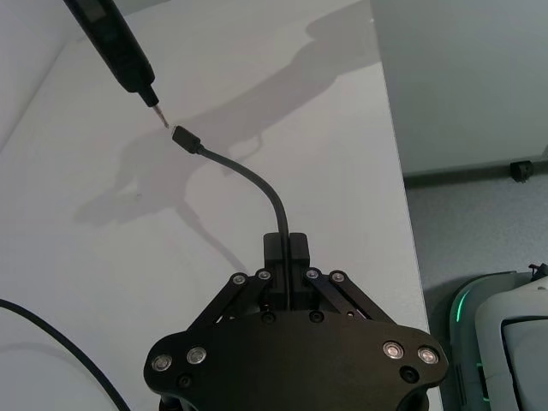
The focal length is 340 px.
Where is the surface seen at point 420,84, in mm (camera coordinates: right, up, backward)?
(422, 350, -957)

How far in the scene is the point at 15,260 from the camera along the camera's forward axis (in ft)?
1.154

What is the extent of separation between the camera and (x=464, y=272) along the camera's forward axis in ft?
3.785

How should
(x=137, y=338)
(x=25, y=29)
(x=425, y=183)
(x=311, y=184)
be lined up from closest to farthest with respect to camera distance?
1. (x=137, y=338)
2. (x=311, y=184)
3. (x=25, y=29)
4. (x=425, y=183)

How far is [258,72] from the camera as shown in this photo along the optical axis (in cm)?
42.2

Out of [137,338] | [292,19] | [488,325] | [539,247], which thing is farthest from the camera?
[539,247]

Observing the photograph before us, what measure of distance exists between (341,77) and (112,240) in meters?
0.294

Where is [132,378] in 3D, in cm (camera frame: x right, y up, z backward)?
(-10.1, -12.3, -24.0)

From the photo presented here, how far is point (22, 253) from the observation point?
35.5 cm

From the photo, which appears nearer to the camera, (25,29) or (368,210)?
(368,210)

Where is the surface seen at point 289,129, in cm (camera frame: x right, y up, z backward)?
(1.7, 7.9, -34.5)

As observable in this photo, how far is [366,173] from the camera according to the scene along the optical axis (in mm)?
290

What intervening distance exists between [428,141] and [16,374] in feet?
3.949

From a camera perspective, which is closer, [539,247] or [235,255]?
[235,255]

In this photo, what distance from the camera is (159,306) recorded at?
26.9 cm

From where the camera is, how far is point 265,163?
1.072 ft

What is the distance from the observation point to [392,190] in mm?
274

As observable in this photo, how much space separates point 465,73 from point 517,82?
0.158 metres

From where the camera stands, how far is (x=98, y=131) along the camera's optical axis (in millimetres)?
452

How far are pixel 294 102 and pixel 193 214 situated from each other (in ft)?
0.541

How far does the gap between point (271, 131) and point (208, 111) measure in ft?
0.318

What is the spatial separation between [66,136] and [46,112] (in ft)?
0.366

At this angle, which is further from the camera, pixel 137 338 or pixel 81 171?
pixel 81 171
